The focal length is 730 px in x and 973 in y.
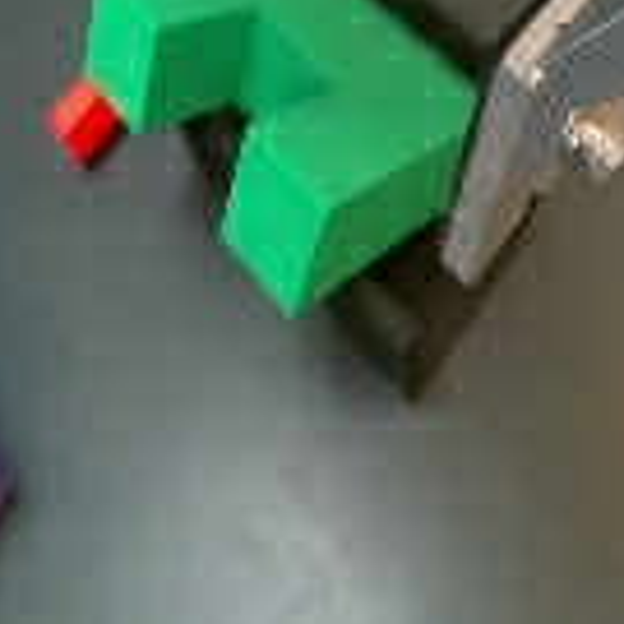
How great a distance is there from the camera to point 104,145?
30.6 centimetres

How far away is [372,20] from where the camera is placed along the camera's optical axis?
0.867ft

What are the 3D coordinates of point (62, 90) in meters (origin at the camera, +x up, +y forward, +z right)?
(0.077, 0.323, -0.116)

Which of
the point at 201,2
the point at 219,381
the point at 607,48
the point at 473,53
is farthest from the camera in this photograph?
the point at 219,381

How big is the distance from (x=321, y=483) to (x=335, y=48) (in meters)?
0.11

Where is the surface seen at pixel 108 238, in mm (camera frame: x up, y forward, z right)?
(23, 300, -86)

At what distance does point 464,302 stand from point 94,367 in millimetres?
143

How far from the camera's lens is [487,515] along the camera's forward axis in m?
0.25

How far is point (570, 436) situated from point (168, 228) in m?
0.16

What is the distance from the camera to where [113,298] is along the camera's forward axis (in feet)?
0.96

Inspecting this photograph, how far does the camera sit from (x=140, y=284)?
0.29m

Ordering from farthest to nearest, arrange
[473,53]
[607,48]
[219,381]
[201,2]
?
[219,381], [473,53], [201,2], [607,48]

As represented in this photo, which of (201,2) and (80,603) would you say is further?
(80,603)

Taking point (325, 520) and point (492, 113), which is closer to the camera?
point (492, 113)

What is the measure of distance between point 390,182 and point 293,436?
9.0 centimetres

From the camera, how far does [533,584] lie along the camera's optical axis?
0.800 ft

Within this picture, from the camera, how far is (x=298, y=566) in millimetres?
256

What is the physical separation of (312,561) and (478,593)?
0.180 feet

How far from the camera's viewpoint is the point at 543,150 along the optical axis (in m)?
0.11

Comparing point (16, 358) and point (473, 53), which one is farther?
point (16, 358)

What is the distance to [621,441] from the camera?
0.824 feet

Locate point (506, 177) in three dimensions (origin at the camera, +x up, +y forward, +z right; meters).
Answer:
(0.016, 0.116, 0.031)

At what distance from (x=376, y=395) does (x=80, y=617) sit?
121mm
